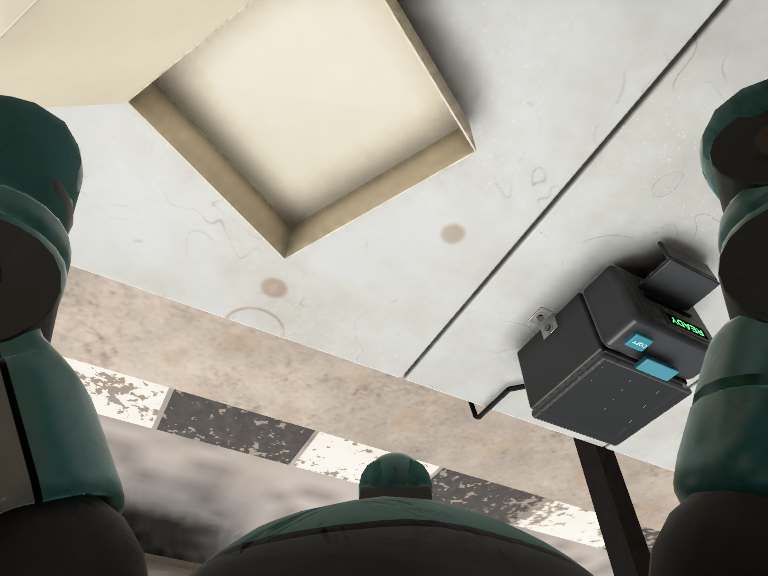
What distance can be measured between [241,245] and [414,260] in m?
0.206

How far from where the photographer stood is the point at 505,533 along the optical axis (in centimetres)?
3.6

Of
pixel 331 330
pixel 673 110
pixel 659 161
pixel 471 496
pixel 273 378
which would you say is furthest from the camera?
pixel 471 496

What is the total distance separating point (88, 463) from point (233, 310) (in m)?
0.682

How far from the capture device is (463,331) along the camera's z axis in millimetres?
749

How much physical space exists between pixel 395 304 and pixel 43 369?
0.654 meters

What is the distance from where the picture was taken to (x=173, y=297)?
0.708m

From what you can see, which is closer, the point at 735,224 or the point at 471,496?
the point at 735,224

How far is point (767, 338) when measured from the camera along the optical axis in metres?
0.064

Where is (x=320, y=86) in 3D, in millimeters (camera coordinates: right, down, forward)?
(-60, -191, 526)

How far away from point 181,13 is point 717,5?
1.458 feet

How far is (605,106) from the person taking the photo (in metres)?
0.541

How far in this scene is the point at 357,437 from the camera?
231.6 centimetres

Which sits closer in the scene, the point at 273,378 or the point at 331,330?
the point at 331,330

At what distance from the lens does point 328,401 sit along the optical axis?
2153mm

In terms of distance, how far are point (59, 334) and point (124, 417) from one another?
48.6 cm

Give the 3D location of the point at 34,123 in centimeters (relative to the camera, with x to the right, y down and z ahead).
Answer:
(-5.8, -2.7, 9.2)

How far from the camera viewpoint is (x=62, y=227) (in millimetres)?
86

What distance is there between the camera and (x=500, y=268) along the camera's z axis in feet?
2.224

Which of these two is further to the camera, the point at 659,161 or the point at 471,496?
the point at 471,496

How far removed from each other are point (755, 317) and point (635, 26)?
1.702 ft

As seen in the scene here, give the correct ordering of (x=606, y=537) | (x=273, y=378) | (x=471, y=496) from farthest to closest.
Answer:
(x=471, y=496), (x=273, y=378), (x=606, y=537)

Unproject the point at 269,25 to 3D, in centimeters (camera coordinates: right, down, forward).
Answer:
(-10.1, -23.2, 49.0)
